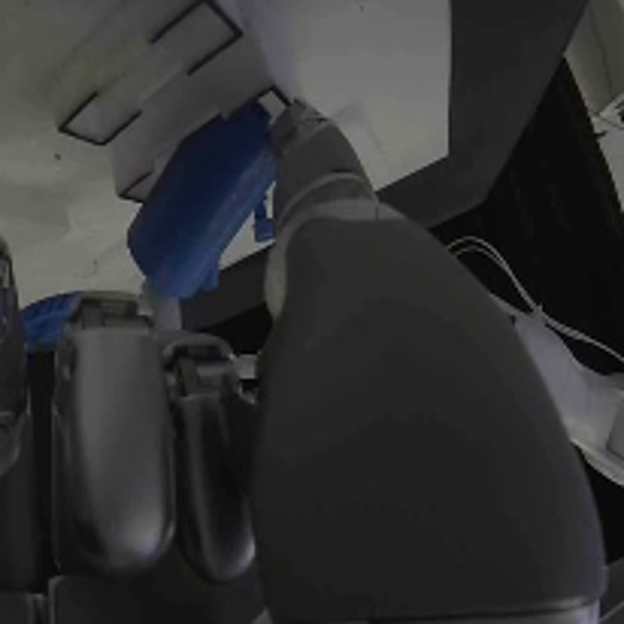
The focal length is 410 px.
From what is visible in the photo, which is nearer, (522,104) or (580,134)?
(522,104)

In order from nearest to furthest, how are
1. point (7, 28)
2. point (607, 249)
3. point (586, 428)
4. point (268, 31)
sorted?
point (7, 28) < point (268, 31) < point (586, 428) < point (607, 249)

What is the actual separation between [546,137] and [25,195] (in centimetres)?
148.5

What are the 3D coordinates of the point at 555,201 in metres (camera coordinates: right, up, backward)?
(0.825, 0.284, -1.228)

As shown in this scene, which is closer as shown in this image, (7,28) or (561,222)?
(7,28)

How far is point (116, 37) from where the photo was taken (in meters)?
0.088

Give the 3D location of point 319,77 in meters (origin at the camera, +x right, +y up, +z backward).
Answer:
(0.004, 0.075, -0.153)

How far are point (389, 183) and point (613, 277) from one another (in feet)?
4.127

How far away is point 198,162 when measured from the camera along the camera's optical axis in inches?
4.80

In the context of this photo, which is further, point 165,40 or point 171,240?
point 171,240

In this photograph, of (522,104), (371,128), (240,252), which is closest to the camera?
(371,128)

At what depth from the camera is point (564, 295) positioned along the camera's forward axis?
3.973ft

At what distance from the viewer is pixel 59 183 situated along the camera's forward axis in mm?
142

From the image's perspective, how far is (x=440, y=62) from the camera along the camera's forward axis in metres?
0.180

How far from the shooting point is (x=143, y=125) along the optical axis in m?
0.114

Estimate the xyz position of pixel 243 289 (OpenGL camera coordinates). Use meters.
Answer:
(-0.090, 0.024, -0.534)

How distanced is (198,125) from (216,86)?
0.049 ft

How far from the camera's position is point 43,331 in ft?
0.868

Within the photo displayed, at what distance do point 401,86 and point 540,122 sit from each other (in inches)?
52.41

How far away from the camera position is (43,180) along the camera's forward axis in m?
0.135

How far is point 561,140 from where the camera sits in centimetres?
120.5

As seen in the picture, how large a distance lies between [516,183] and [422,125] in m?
1.196

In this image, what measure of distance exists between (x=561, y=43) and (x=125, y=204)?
0.268 metres
